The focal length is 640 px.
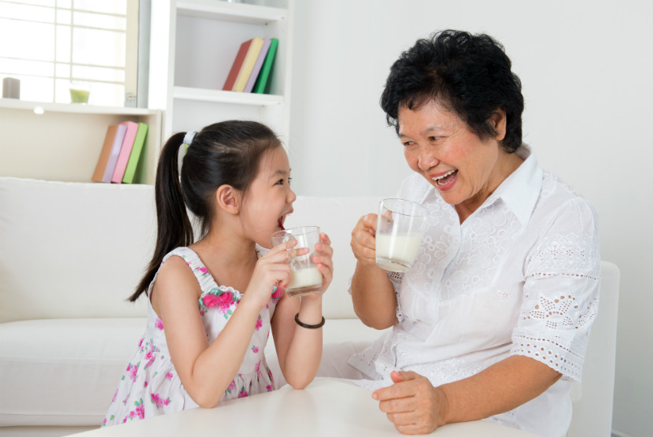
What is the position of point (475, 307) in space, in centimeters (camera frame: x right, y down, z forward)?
(30, 18, 131)

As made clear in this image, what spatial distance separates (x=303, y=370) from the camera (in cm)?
120

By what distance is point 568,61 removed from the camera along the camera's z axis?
2.37 m

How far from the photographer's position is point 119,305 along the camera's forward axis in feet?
7.57

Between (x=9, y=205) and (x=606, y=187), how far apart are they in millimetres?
2068

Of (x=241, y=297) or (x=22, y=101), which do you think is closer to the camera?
(x=241, y=297)

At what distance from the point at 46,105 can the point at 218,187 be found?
2408mm

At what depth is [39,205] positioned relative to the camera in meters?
2.27

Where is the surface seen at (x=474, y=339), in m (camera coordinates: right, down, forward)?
(0.31, 0.25, 1.33)

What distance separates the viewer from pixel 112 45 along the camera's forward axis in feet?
13.0

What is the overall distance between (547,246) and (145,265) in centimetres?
155

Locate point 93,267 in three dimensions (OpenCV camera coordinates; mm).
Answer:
(-831, 174, 2279)

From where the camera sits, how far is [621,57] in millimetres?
2137

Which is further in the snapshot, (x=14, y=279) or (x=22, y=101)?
(x=22, y=101)

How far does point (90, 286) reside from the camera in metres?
2.28

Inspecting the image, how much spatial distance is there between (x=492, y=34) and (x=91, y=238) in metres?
1.87

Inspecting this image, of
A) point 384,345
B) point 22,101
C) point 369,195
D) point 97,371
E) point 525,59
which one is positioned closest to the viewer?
point 384,345

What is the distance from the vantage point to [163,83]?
3.44 metres

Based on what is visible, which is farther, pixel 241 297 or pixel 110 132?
pixel 110 132

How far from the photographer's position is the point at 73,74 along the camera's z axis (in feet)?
12.8

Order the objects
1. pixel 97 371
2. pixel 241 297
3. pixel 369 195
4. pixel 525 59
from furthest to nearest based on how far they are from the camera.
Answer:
pixel 369 195
pixel 525 59
pixel 97 371
pixel 241 297

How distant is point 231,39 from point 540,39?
6.27 feet

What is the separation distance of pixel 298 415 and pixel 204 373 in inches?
8.2
